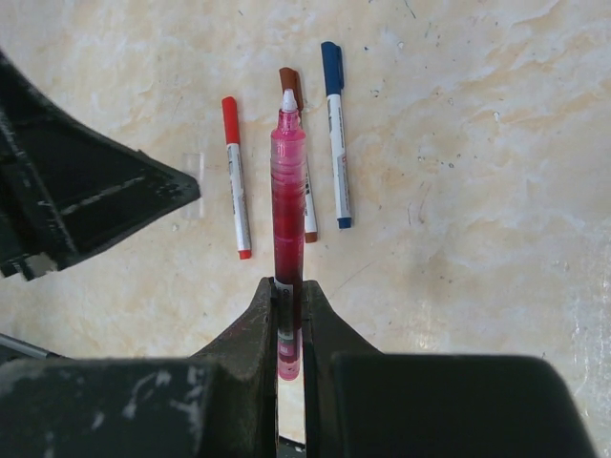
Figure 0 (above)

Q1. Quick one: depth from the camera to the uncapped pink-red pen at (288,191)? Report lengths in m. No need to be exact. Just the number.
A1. 0.11

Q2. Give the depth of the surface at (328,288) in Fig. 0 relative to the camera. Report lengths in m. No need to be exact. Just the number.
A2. 0.28

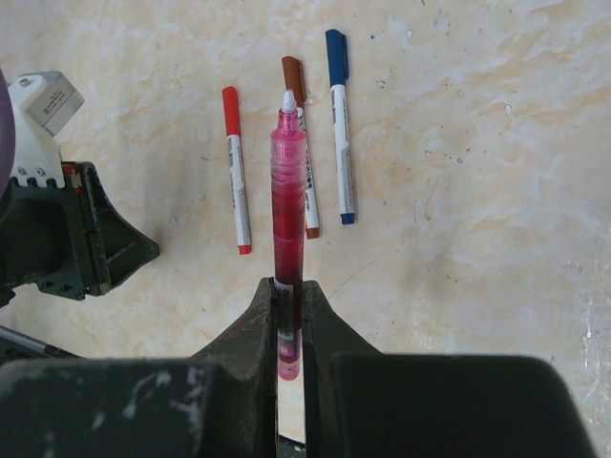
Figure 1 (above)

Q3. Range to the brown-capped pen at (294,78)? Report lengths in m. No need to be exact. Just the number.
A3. 0.28

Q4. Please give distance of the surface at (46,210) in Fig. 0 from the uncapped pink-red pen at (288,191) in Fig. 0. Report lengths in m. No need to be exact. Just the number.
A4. 0.11

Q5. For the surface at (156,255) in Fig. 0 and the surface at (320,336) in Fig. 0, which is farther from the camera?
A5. surface at (156,255) in Fig. 0

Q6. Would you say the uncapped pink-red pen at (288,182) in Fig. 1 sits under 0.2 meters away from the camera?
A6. Yes

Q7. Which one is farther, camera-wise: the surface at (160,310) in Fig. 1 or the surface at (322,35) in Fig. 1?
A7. surface at (160,310) in Fig. 1

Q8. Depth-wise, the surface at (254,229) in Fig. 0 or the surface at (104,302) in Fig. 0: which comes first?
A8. surface at (254,229) in Fig. 0

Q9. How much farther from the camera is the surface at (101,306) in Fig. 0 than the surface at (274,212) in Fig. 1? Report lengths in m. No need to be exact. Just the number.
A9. 0.31

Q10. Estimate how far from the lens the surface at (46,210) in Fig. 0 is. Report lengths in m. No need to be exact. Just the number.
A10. 0.15

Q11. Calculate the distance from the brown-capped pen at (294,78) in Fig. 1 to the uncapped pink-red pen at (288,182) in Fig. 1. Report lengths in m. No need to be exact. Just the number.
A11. 0.21

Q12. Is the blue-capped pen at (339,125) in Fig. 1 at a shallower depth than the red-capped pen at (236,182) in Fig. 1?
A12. Yes

